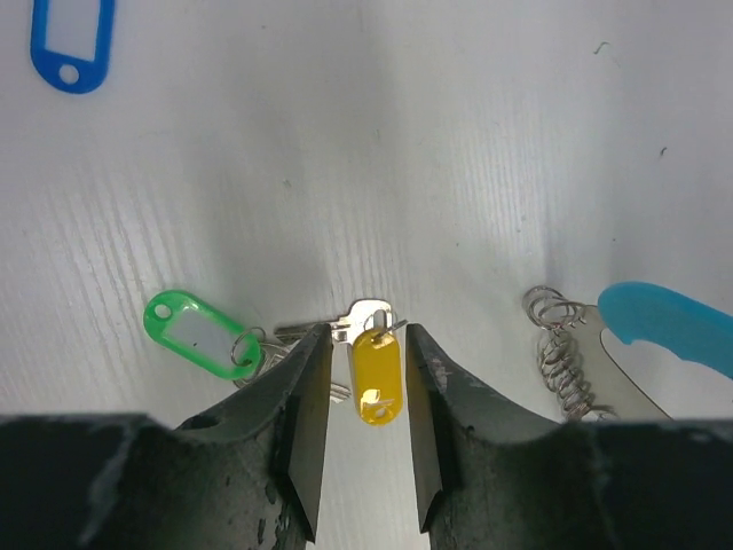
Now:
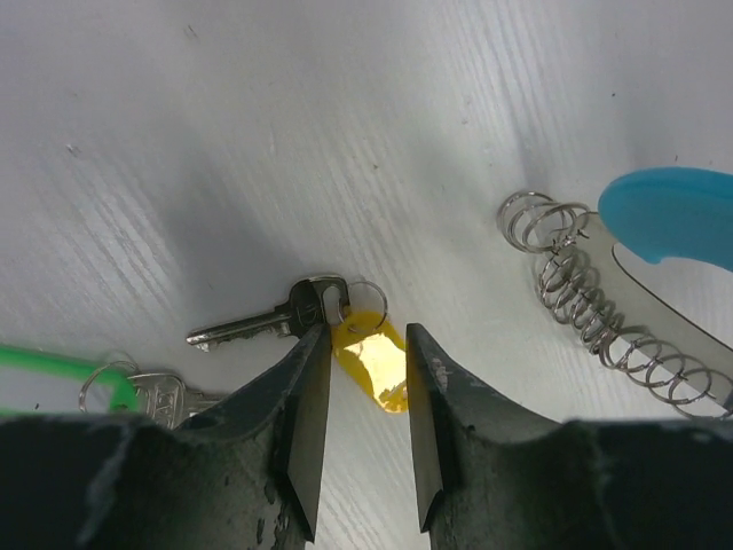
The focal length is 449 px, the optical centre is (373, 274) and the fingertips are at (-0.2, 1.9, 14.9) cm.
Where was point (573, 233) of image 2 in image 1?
[574, 319]
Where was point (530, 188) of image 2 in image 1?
[549, 286]
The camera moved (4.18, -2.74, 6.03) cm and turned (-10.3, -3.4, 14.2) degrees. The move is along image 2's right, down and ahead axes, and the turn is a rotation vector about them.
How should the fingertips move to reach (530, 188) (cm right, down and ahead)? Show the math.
In image 1: (549, 286)
Lens distortion: small
Without the rotation = (549, 286) rotated by (10.3, 3.4, -14.2) degrees = (572, 155)
Shift in x = 572 − 530 = 42 px
Pixels from centre = 572 − 373 = 199 px
Depth = (focal length × move right − pixels from centre × move ahead) ÷ shift = (449 × 4.18 − 199 × 6.03) ÷ 42 = (1876.82 − 1199.97) ÷ 42 = 676.85 ÷ 42 = 16.1 cm
Right of the camera = (x − centre x) × depth ÷ focal length = (530 − 373) × 16.1 ÷ 449 = 5.6 cm
Down from the camera = (y − centre y) × depth ÷ focal length = (188 − 274) × 16.1 ÷ 449 = -3.1 cm
From the fingertips = (right, down, depth) − fingertips = (5.6, -3.1, 16.1) − (-0.2, 1.9, 14.9) = (5.8, -5.0, 1.2) cm
Is that point where the fingertips would close? no
